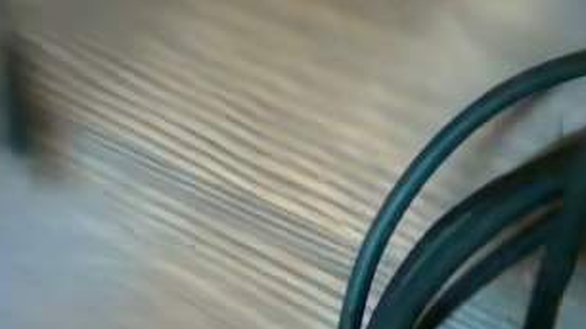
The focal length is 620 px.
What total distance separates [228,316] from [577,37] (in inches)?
4.27

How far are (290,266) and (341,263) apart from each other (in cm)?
1.5

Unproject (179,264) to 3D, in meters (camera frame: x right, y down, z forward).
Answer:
(-0.030, 0.027, 0.172)

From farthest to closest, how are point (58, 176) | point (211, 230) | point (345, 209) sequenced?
point (58, 176) > point (211, 230) > point (345, 209)

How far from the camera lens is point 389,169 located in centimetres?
12.9

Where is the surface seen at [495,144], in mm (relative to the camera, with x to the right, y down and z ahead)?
(39, -4, 114)

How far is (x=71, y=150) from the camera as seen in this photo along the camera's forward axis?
0.193 meters

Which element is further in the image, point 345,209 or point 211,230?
point 211,230

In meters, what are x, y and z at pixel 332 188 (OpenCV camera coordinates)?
(0.009, 0.005, 0.139)

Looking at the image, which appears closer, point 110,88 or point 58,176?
point 110,88

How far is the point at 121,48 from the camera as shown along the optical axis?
0.174 m

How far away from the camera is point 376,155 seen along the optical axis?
0.131 meters

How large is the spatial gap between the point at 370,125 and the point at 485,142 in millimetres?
26

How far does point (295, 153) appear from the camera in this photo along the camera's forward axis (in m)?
0.143

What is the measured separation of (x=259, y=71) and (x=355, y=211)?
0.040 m

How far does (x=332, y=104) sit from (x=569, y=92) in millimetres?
51

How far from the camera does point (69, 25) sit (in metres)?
0.186

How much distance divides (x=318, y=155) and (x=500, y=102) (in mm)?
44

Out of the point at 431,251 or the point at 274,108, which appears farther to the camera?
the point at 274,108

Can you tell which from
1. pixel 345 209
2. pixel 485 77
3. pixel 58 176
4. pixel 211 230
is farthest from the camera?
pixel 58 176

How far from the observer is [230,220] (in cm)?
15.9

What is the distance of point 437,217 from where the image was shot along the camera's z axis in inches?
4.86

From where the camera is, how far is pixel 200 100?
0.523 feet
